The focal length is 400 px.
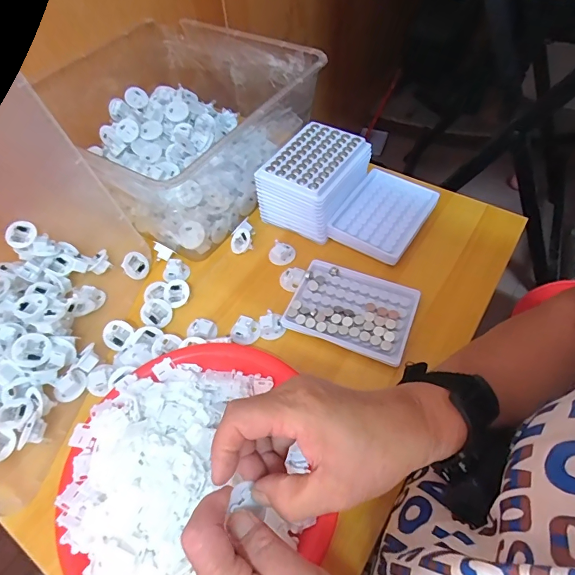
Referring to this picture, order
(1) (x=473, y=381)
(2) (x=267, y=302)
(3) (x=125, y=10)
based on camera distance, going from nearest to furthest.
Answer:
(1) (x=473, y=381)
(2) (x=267, y=302)
(3) (x=125, y=10)

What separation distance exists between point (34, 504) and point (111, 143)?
0.430 metres

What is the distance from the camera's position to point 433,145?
131.9cm

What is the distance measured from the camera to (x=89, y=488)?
0.332 meters

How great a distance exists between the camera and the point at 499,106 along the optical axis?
124.8 centimetres

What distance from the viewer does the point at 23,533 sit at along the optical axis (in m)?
0.332

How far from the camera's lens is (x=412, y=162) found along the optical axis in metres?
1.304

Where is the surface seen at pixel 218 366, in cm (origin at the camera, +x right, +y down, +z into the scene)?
(-6.9, 7.8, 39.8)

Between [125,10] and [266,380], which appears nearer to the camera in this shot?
[266,380]

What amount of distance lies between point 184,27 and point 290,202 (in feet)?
1.044

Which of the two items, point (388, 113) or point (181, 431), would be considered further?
point (388, 113)

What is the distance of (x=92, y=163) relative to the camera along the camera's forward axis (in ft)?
1.306

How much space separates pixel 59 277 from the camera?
1.508 feet

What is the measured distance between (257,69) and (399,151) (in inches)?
38.47

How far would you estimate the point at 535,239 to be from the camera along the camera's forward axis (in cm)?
88.6

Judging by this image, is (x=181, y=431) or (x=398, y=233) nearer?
(x=181, y=431)

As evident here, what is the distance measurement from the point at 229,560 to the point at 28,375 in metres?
0.294

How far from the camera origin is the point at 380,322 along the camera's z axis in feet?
1.370

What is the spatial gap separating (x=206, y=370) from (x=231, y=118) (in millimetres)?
398

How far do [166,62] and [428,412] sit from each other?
2.035 ft

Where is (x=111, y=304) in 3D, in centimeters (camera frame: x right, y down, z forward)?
(-20.8, 2.0, 46.8)

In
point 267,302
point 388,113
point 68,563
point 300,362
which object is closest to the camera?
point 68,563

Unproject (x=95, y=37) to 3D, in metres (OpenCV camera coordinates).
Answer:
(-0.259, -0.337, 0.537)
